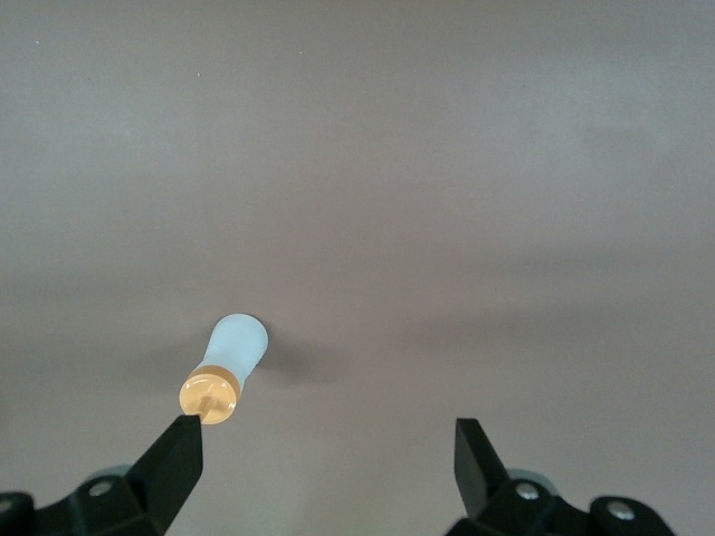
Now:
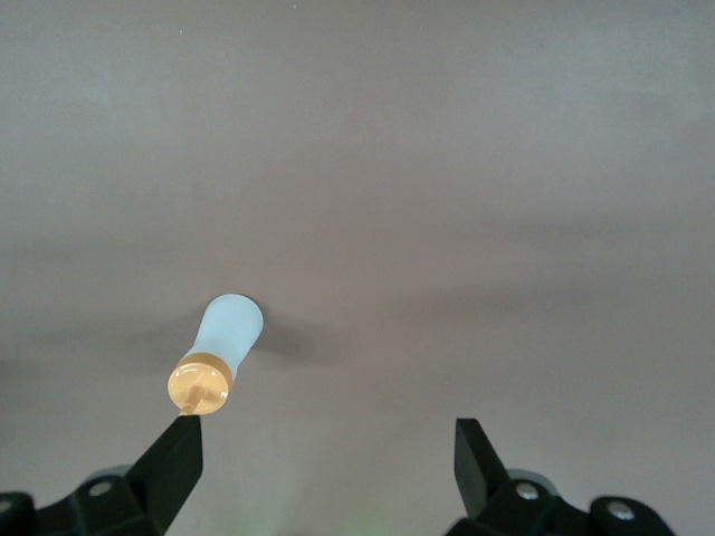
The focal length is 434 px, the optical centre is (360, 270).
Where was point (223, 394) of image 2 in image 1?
[231, 405]
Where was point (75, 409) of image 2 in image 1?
[85, 426]
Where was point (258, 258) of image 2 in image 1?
[264, 280]
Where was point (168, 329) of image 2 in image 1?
[177, 348]
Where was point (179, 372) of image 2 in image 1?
[189, 383]
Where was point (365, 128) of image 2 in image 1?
[365, 160]
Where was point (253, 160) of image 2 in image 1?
[260, 188]
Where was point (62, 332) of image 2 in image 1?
[76, 350]
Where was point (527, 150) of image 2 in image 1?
[514, 178]
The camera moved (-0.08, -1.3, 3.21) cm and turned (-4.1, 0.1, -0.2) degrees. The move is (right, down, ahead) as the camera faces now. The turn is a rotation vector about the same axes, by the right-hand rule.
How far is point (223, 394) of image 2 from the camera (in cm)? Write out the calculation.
Match in image 1: (231, 405)
Lens distortion: small
Without the rotation = (231, 405) rotated by (4.1, -0.1, 0.2) degrees = (232, 371)
Disparity in y = 371 − 394 = -23 px
Pixels from centre = 371 − 270 = 101 px
Depth = (focal length × move down − pixels from centre × move ahead) / disparity = (434 × (-1.3) − 101 × 3.21) / (-23) = (-564.2 − 324.21) / (-23) = -888.41 / (-23) = 38.6 cm
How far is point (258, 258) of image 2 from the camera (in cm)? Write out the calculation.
Match in image 1: (264, 280)
Lens distortion: small
Without the rotation = (264, 280) rotated by (4.1, -0.1, 0.2) degrees = (263, 249)
Disparity in y = 249 − 258 = -9 px, too small to triangulate
Depth by eye ≈ 51.0 cm
